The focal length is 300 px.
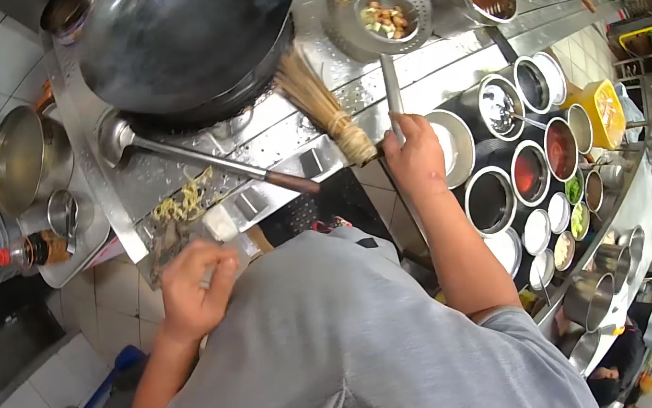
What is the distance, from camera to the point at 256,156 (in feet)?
2.03

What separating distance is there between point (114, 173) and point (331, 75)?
22.09 inches

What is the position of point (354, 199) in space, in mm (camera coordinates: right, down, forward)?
(134, -21, 1402)

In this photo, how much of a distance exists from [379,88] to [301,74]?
0.686ft

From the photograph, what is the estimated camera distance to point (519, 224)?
0.63 meters

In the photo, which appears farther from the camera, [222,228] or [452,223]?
[222,228]

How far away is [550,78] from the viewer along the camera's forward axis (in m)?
0.66

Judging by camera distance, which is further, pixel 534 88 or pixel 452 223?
pixel 534 88

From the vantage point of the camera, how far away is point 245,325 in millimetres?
269

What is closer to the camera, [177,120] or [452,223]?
[452,223]

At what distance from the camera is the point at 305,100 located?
562 mm

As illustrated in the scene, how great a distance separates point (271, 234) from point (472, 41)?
1124 mm

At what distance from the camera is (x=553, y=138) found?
0.65 meters

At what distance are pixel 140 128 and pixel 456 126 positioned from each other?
729 millimetres

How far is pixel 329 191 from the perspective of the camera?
1.39 m

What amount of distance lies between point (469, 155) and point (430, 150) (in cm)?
27.6

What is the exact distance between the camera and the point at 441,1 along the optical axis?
531 millimetres

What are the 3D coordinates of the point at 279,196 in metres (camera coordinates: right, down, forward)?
(-0.092, -0.016, 0.577)

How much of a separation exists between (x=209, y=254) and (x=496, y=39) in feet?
2.95

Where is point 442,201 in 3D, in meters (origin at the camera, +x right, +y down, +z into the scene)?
(0.160, -0.005, 0.384)

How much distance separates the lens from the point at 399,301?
0.26 meters
